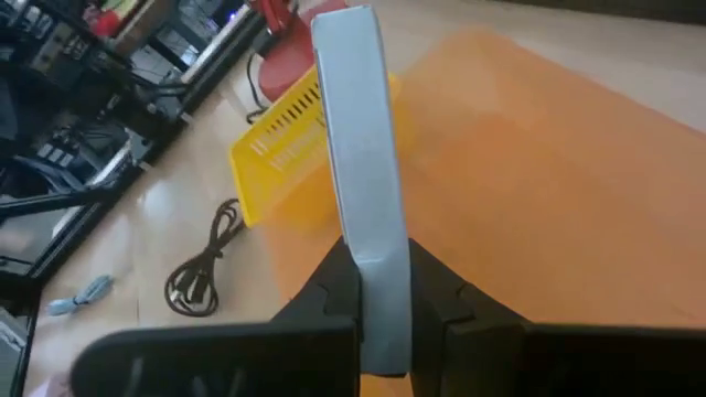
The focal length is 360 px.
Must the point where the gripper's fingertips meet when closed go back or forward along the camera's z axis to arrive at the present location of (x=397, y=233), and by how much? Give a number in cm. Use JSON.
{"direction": "back", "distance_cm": 2.4}

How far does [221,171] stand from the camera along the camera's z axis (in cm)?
45.4

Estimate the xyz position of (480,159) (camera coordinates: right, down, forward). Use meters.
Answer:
(0.087, -0.026, 0.244)

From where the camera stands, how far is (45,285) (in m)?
0.628

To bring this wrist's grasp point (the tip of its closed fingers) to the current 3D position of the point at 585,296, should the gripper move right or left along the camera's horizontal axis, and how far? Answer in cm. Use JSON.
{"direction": "right", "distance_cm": 10.4}

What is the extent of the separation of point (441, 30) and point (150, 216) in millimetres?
453

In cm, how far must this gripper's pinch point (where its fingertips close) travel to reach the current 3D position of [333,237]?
18.5

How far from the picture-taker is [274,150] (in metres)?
0.353

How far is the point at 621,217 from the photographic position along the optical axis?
0.180m

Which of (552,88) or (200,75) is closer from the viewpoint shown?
(552,88)

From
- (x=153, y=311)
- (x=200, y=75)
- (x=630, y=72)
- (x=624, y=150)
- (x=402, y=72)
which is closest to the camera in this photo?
(x=624, y=150)

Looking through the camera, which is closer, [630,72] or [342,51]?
[342,51]

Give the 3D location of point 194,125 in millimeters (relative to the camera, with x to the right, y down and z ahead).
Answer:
(-256, -119, 581)

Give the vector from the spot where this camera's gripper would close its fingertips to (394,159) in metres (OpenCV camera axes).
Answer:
(0.000, -0.028, -0.022)

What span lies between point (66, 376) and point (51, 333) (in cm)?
16.6

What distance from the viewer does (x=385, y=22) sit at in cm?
39.9

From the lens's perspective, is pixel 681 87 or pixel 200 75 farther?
pixel 200 75

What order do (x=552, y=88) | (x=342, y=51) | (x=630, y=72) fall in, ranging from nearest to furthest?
(x=342, y=51) < (x=630, y=72) < (x=552, y=88)

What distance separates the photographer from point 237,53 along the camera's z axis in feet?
1.973

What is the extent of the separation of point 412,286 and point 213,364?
50 mm

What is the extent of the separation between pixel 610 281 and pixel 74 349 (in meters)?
0.578

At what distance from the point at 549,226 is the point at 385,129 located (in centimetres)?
16.0

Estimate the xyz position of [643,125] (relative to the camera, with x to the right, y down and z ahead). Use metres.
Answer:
(0.160, -0.040, 0.195)

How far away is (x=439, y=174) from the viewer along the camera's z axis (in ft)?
0.844

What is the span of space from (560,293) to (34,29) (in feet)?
1.459

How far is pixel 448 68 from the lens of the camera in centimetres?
30.5

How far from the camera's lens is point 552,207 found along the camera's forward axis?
0.678 ft
